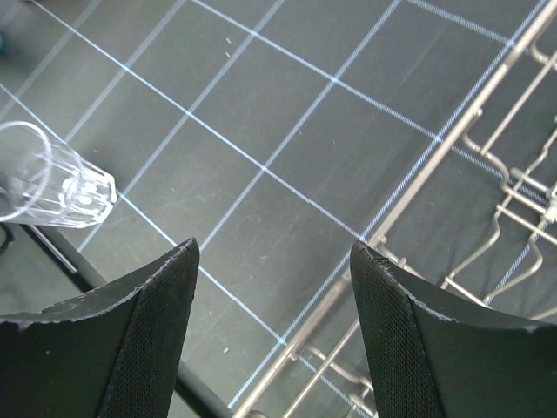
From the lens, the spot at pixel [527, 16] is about 29.5cm away.
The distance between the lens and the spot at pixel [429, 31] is 31.2cm.
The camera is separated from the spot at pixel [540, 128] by 27.3cm.
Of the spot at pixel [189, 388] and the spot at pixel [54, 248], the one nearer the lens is the spot at pixel [189, 388].
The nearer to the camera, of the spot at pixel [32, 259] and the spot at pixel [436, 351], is the spot at pixel [436, 351].
